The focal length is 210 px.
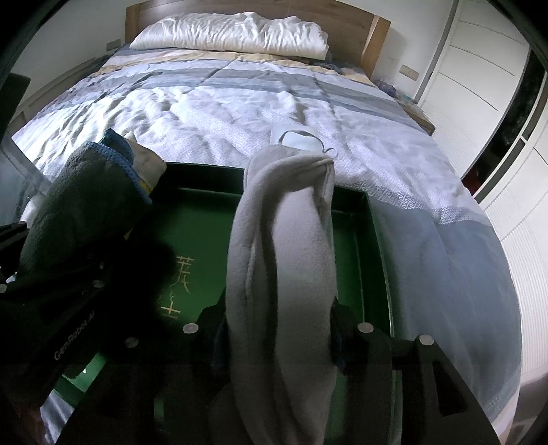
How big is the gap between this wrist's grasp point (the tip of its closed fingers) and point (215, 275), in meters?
0.054

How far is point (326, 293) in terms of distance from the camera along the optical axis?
0.095 meters

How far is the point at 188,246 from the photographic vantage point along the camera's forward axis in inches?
6.41

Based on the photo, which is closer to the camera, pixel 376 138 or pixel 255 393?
pixel 255 393

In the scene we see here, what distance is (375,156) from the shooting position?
0.293m

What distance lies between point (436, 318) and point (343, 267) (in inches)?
4.62

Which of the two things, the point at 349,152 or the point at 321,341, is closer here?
the point at 321,341

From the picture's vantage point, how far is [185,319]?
0.130m

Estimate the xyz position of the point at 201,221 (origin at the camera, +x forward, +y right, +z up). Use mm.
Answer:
(178, -67, 11)

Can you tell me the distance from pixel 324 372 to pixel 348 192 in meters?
0.155

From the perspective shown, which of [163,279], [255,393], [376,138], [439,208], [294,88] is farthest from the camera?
[294,88]

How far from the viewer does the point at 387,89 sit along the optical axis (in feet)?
3.658

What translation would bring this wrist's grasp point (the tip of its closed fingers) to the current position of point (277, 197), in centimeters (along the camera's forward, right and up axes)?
(0.0, -0.2, 5.9)

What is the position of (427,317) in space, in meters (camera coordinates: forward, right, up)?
(0.156, 0.143, -0.080)

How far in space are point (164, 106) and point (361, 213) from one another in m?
0.382

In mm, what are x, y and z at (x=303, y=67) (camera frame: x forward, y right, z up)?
(690, 104, 703)

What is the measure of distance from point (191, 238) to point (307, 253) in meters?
0.107

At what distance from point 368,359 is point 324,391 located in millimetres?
40

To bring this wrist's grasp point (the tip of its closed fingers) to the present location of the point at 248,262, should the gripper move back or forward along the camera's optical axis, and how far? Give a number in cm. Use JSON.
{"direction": "back", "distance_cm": 2.8}

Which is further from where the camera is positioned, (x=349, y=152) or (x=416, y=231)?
(x=349, y=152)

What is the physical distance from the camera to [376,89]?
2.260 ft

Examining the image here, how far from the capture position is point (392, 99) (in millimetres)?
638

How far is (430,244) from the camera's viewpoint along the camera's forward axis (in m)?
0.203

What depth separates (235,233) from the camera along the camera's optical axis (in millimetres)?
108

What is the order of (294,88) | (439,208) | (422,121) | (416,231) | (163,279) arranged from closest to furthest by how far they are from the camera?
(163,279) → (416,231) → (439,208) → (294,88) → (422,121)

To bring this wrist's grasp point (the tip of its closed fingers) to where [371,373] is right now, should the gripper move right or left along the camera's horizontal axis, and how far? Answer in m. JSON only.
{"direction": "right", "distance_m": 0.028}

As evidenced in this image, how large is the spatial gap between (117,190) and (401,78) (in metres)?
1.865
